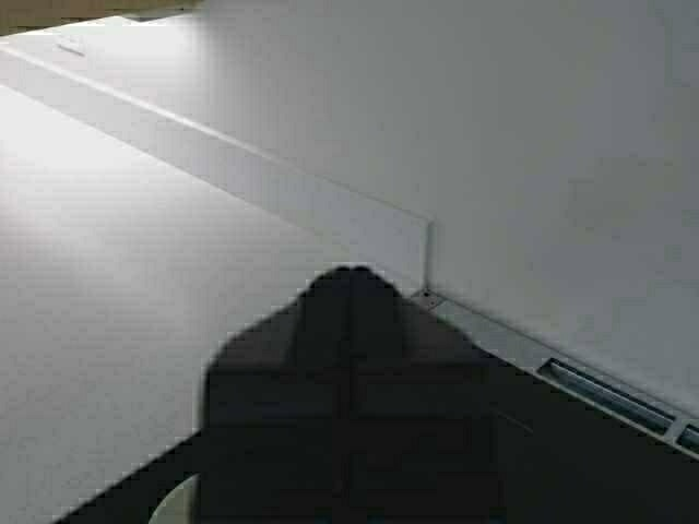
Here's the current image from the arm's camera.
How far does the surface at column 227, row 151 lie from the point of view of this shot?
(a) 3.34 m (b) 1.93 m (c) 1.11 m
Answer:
c
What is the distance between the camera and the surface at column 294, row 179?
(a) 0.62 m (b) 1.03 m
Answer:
b
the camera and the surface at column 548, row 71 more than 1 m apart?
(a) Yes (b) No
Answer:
b
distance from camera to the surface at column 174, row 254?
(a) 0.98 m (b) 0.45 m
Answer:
a
